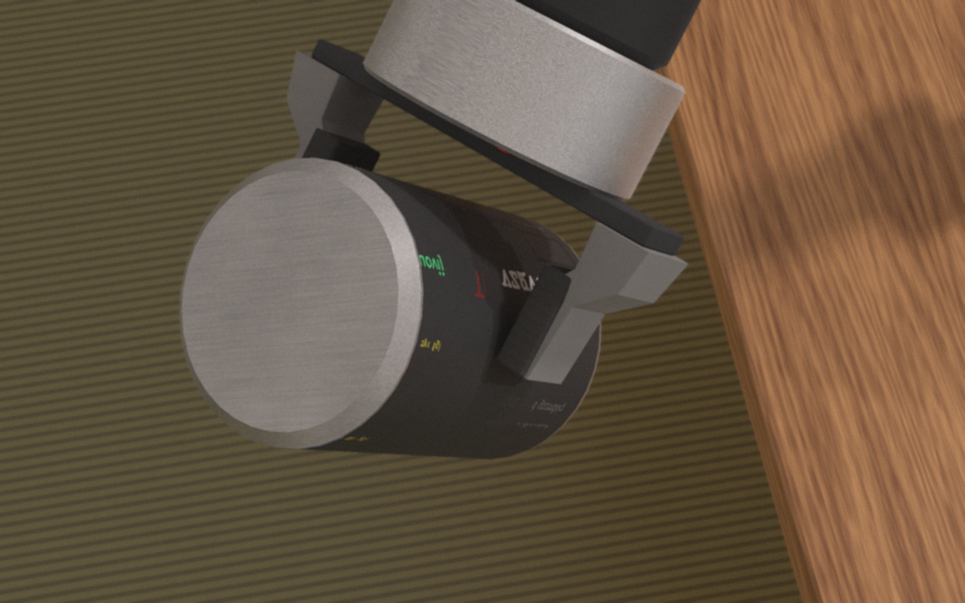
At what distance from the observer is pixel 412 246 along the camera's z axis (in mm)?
459

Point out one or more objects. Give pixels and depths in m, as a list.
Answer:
- can [369, 316]: 0.459 m

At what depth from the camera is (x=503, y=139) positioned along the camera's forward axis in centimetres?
47.0

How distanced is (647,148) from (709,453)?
1147 mm

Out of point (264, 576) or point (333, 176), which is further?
point (264, 576)

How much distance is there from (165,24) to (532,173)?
1.407 m

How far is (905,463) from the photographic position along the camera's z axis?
868 millimetres

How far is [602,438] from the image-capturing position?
1623mm

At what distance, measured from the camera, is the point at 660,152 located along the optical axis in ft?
5.807

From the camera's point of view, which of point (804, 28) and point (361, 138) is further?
point (804, 28)

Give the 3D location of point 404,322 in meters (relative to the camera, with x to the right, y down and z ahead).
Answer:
(-0.019, 0.005, 0.455)

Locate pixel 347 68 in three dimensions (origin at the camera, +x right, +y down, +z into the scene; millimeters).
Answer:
(-38, -65, 524)

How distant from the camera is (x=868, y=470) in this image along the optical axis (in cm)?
86.6

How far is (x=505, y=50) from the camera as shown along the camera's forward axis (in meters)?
0.467

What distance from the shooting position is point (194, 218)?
173.0 centimetres

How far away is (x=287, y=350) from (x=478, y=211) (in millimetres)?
75

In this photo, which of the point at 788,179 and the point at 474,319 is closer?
the point at 474,319

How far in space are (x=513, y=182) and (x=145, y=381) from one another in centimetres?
38.6
